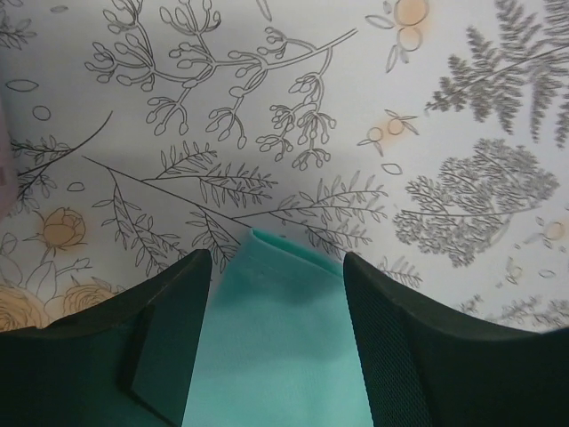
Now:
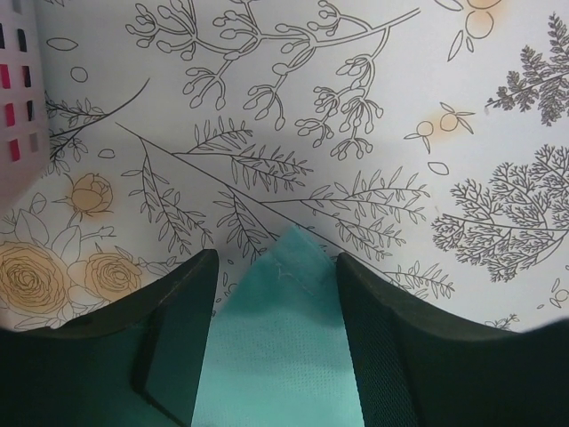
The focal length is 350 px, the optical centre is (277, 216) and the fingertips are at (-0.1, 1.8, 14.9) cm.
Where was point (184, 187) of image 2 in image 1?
[156, 211]
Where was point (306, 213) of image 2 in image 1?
[276, 223]
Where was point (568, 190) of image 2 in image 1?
[506, 177]
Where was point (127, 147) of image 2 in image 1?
[96, 178]
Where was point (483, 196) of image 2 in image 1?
[434, 190]
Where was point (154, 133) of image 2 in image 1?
[121, 163]
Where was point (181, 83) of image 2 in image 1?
[144, 113]
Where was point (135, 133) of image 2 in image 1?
[103, 165]
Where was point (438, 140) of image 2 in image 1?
[388, 144]
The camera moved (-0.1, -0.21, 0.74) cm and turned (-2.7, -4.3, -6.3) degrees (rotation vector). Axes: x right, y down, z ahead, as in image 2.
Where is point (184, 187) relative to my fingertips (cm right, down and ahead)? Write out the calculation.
Same point in image 1: (156, 211)
Lens distortion: small
With the camera's turn undone = (156, 211) rotated by (2.7, 4.3, 6.3) degrees = (187, 183)
Parallax in y = 183 - 187 = -4 px, too small to triangulate
Estimated depth ≈ 14.4 cm
Right of the camera = (x - centre x) · depth / focal length = (184 - 277) · 14.4 / 350 = -3.8 cm
Down from the camera = (y - centre y) · depth / focal length = (187 - 216) · 14.4 / 350 = -1.2 cm
Offset = (right, down, depth) - fingertips = (-3.8, -1.2, 14.4) - (-0.1, 1.8, 14.9) = (-3.7, -3.0, -0.5) cm
Between the fingers? no
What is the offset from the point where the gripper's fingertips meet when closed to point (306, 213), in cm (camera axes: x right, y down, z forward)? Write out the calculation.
Same point in image 1: (276, 223)
Lens distortion: small
With the camera's turn undone = (276, 223) rotated by (2.7, 4.3, 6.3) degrees = (302, 208)
Parallax in y = 208 - 213 = -5 px, too small to triangulate
Estimated depth ≈ 14.5 cm
Right of the camera = (x - centre x) · depth / focal length = (306 - 277) · 14.5 / 350 = 1.2 cm
Down from the camera = (y - centre y) · depth / focal length = (213 - 216) · 14.5 / 350 = -0.1 cm
Offset = (right, down, depth) - fingertips = (1.2, -0.1, 14.5) - (-0.1, 1.8, 14.9) = (1.3, -1.9, -0.4) cm
Between the fingers? maybe
